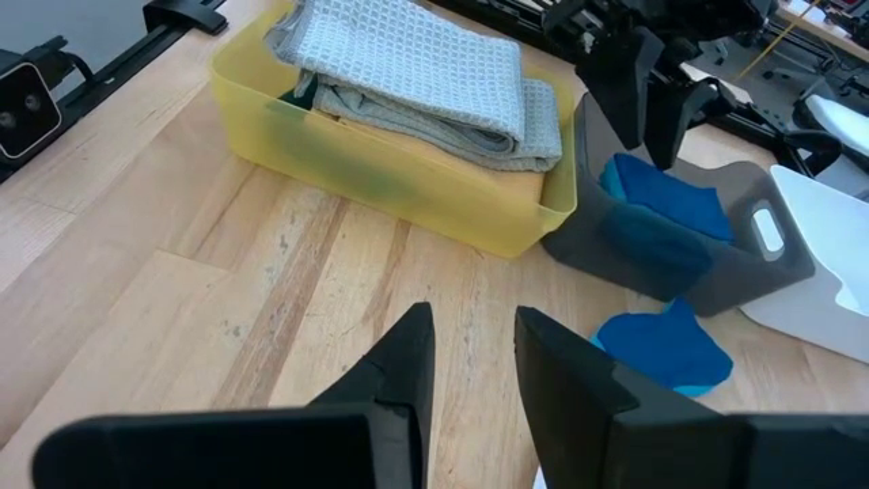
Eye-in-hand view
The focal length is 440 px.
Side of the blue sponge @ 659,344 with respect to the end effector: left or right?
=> right
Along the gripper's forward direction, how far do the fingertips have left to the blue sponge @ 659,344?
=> 180mm
